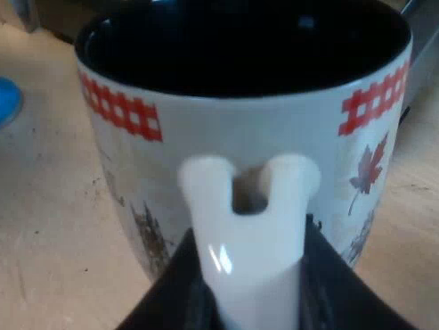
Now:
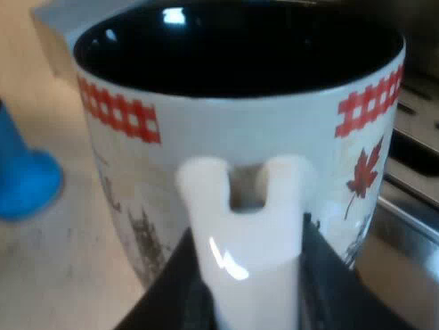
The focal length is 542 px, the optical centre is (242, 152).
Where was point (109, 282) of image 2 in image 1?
[70, 157]
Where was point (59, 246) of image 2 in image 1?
[27, 142]
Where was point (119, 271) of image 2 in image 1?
[77, 149]
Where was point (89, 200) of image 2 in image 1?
[46, 107]
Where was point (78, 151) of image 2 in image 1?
[31, 74]
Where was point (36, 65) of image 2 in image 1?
out of view
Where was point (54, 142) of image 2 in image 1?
[11, 72]
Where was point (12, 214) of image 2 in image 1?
out of view
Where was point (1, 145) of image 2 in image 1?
out of view
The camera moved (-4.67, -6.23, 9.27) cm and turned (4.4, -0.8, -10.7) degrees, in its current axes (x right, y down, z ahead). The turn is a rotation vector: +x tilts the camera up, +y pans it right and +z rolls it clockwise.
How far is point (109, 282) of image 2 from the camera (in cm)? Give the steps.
Match in image 1: (70, 157)
Lens distortion: small
With the camera's turn undone = (70, 157) rotated by (-4.4, 0.8, 10.7) degrees = (76, 167)
Parallax in y = 167 - 282 = -115 px
Pixels from centre = 167 - 152 = 15 px
Depth = (focal length * move down - pixels from centre * move ahead) / parallax = (542 * (-6.23) - 15 * 9.27) / (-115) = (-3376.66 - 139.05) / (-115) = -3515.71 / (-115) = 30.6 cm
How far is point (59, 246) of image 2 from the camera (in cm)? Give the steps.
Match in image 1: (27, 142)
Lens distortion: small
With the camera's turn undone = (27, 142) rotated by (-4.4, 0.8, 10.7) degrees = (38, 145)
Parallax in y = 145 - 246 = -101 px
Pixels from centre = 145 - 152 = -7 px
Depth = (focal length * move down - pixels from centre * move ahead) / parallax = (542 * (-6.23) - (-7) * 9.27) / (-101) = (-3376.66 - (-64.89)) / (-101) = -3311.77 / (-101) = 32.8 cm
